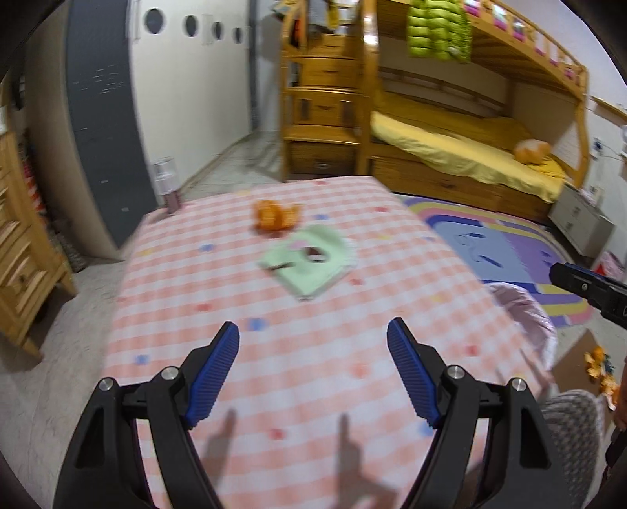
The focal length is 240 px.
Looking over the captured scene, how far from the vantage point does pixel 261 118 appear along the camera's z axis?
239.9 centimetres

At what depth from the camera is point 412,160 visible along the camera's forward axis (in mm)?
1194

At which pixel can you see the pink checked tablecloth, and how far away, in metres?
[313, 376], 0.173 metres

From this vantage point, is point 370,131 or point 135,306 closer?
point 135,306

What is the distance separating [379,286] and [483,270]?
928 mm

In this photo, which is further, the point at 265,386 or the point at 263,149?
the point at 263,149

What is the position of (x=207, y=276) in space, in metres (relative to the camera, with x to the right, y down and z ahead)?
(-0.118, 0.024, 0.251)

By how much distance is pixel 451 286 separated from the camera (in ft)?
0.804

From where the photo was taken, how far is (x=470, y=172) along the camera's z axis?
1.143 metres

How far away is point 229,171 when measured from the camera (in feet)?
5.154

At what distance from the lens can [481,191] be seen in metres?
1.218

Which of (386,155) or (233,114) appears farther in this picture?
(233,114)

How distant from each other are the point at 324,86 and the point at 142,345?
1.966 metres

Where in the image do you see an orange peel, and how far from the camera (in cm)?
(276, 215), 29.3 cm

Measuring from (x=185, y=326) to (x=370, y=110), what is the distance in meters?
1.257

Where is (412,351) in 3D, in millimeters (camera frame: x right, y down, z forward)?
(38, 37, 83)

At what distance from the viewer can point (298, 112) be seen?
55.39 inches

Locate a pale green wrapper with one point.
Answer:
[311,266]

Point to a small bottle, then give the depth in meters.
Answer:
(166, 182), 0.321 meters

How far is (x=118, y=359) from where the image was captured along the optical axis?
164 millimetres

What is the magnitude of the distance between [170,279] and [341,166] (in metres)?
1.345
